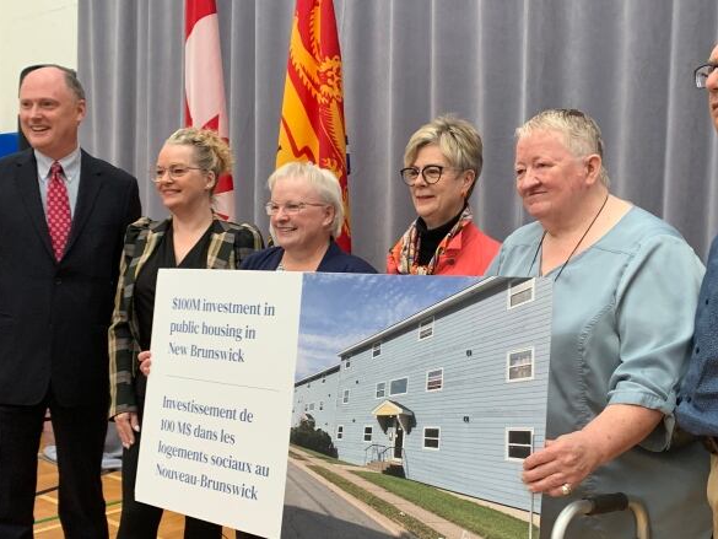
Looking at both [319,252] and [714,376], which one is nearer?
[714,376]

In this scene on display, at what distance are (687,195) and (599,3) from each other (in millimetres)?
877

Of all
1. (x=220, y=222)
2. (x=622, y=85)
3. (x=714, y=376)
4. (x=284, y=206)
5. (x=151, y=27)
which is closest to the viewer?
(x=714, y=376)

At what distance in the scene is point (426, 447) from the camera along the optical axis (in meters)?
1.37

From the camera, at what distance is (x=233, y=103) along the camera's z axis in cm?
439

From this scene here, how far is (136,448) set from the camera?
228 cm

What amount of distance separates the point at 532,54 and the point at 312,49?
3.18 feet

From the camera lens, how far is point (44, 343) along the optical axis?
2.49 metres

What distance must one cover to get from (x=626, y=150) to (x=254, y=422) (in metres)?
2.09

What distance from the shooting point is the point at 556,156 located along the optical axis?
1.53 m

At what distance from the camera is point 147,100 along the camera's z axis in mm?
4814

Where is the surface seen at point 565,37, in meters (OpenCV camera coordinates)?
(0.87, -0.98, 3.25)

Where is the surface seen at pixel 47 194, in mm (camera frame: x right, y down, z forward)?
(-1010, -243, 2576)

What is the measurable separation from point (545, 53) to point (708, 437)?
224cm

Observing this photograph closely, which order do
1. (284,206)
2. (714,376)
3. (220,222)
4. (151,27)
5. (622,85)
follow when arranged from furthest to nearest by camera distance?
(151,27)
(622,85)
(220,222)
(284,206)
(714,376)

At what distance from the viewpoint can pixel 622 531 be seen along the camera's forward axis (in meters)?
1.51

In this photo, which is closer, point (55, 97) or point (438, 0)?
point (55, 97)

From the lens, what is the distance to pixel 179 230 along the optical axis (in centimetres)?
242

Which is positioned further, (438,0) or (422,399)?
(438,0)

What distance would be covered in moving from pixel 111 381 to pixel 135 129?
3006 millimetres

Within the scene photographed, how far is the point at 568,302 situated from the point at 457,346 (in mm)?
276

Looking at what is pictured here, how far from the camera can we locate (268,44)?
13.9 feet

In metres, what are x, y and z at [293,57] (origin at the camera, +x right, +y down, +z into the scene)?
(-0.29, -0.95, 3.51)
